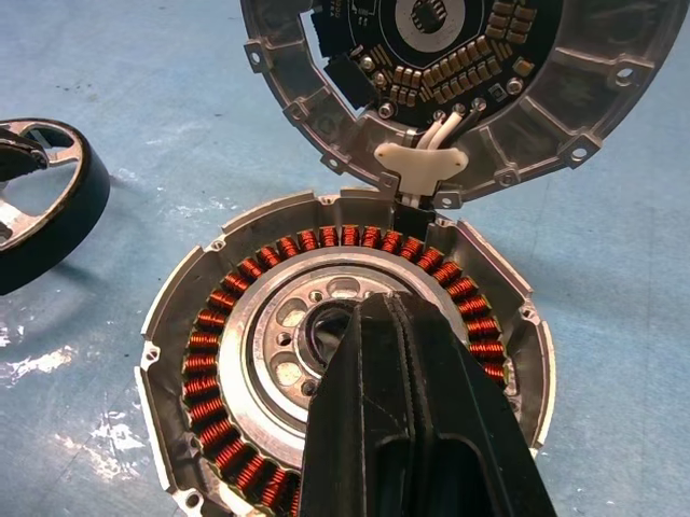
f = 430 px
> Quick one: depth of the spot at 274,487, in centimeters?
9.0 centimeters
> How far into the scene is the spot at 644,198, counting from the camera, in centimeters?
17.0 centimeters
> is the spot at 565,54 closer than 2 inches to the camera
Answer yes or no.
no
